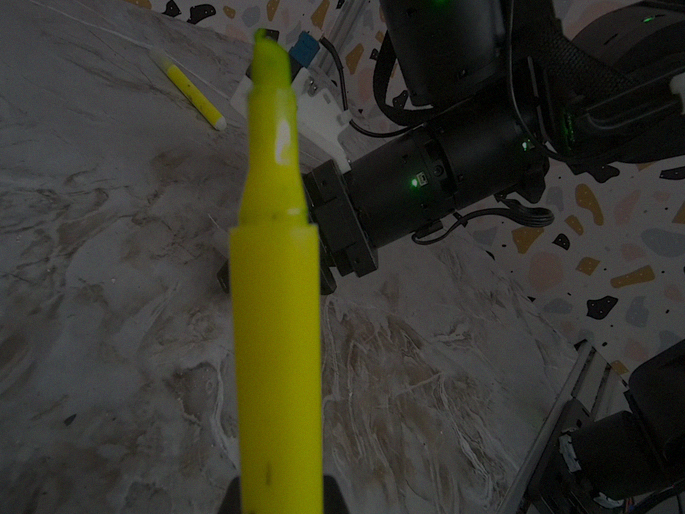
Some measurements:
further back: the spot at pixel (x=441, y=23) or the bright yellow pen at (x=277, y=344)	spot at pixel (x=441, y=23)
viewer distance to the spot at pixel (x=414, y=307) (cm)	42.1
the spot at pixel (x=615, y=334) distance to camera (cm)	64.5
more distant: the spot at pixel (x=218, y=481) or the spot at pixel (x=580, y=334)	spot at pixel (x=580, y=334)
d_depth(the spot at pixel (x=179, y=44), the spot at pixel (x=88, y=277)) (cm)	29.5
